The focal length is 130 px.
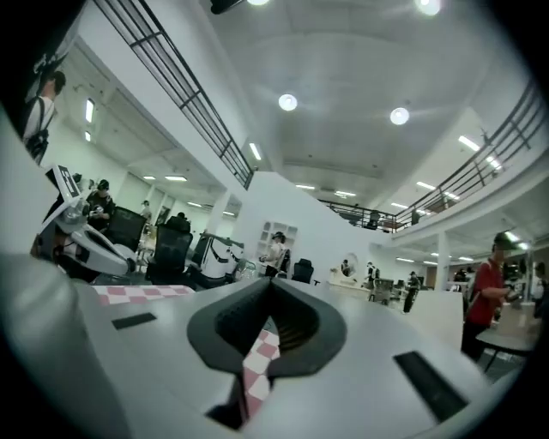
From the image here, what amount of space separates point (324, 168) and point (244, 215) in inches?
191.49

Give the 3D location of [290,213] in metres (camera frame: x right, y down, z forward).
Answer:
(0.540, -0.077, 3.683)

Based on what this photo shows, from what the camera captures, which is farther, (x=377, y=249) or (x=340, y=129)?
(x=377, y=249)

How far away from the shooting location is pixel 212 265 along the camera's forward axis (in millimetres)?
2408

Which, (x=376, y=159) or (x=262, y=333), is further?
(x=376, y=159)

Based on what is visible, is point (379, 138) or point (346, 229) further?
point (379, 138)

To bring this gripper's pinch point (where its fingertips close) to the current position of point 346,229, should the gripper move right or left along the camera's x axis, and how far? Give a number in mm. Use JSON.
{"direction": "right", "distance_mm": 2030}

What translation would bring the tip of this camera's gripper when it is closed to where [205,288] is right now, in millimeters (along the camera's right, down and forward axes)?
(-1315, 1408, 2135)

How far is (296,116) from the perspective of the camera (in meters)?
3.98

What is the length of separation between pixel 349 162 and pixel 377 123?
2.34 meters

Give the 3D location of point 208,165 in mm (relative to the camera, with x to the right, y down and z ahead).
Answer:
(-1428, -1140, 2695)

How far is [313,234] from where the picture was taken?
3351 mm

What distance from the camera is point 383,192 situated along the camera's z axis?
17.719 ft

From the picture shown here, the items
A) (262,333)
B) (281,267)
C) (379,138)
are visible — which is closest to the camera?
(262,333)

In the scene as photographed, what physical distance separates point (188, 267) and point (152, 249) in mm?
751

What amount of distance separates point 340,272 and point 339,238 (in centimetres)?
86.2

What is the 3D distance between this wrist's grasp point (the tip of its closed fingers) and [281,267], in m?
2.39

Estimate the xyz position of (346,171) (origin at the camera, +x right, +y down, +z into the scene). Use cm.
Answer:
(383.1, -222.8, 586.8)

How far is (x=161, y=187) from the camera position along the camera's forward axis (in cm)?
515.2

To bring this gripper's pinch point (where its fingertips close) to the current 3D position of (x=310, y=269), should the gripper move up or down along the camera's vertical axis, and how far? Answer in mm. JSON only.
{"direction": "down", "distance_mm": 1291}

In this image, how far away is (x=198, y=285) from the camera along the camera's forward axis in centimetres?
224.1

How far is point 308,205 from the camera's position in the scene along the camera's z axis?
3650 mm

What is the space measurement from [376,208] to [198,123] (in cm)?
880.0

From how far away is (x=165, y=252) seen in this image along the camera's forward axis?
53.59 inches

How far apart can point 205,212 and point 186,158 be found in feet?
13.25

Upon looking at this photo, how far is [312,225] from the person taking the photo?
3.43m

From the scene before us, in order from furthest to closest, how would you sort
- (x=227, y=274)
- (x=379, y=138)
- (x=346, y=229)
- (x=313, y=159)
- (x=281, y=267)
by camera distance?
(x=313, y=159) > (x=379, y=138) > (x=346, y=229) > (x=227, y=274) > (x=281, y=267)
